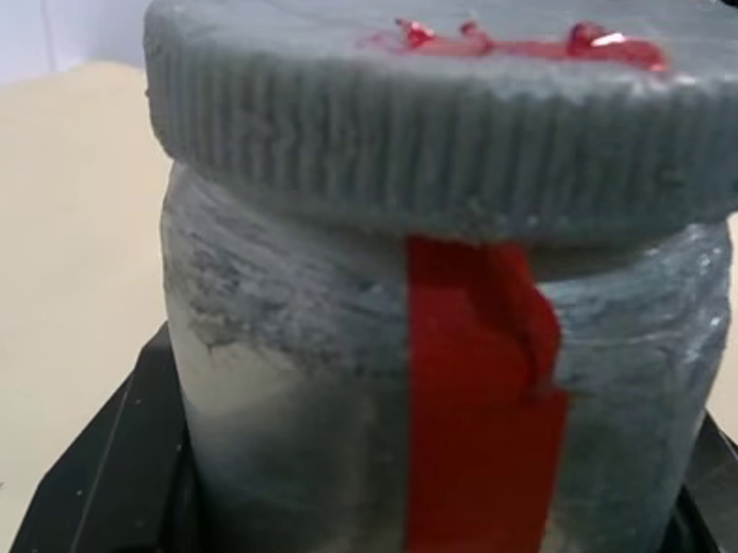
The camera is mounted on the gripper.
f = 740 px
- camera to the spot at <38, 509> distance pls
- about 6.0 cm
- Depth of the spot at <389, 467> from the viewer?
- about 5.5 cm
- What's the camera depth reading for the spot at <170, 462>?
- about 6.3 cm
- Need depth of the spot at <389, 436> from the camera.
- about 5.5 cm
